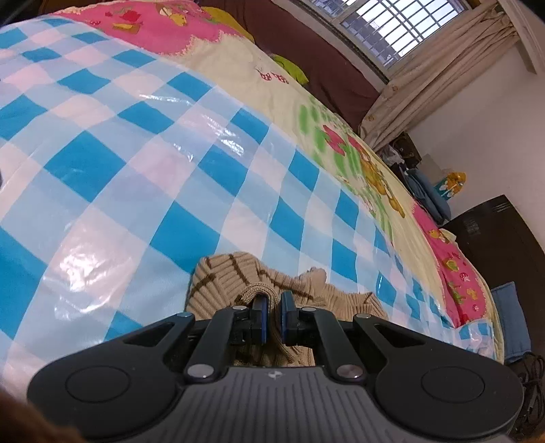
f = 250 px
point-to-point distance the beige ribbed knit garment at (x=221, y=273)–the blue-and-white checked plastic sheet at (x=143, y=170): 4.5 in
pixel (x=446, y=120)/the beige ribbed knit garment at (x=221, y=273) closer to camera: The beige ribbed knit garment at (x=221, y=273)
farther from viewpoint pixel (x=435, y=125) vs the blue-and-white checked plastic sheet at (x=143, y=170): Pixel (x=435, y=125)
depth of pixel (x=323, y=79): 63.9 in
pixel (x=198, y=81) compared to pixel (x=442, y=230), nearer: Pixel (x=198, y=81)
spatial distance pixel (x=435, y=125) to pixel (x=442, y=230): 48.2 in
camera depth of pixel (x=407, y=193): 45.3 in
